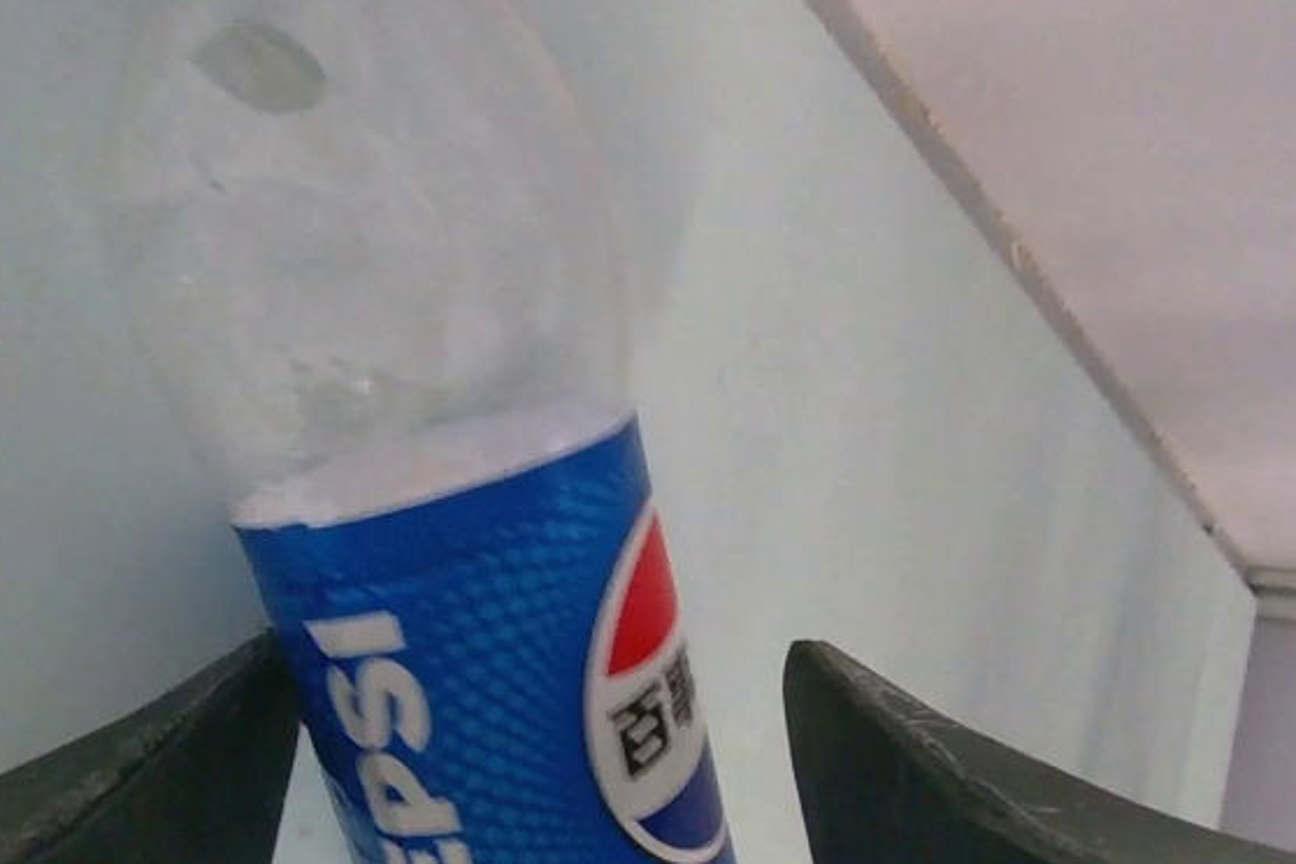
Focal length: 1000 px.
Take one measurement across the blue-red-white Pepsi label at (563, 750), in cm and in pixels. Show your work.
Physical span ≈ 4.9 cm
Edge pixels: (340, 812), (698, 713)
Span in the image = sqrt((698 - 340)^2 + (812 - 713)^2) = 371 px
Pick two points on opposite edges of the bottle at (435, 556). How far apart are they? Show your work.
Physical span ≈ 5.0 cm
Edge pixels: (263, 595), (652, 507)
Span in the image = sqrt((652 - 263)^2 + (595 - 507)^2) = 399 px
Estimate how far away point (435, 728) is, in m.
0.12
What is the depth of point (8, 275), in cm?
12.5
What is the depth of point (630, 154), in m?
0.20
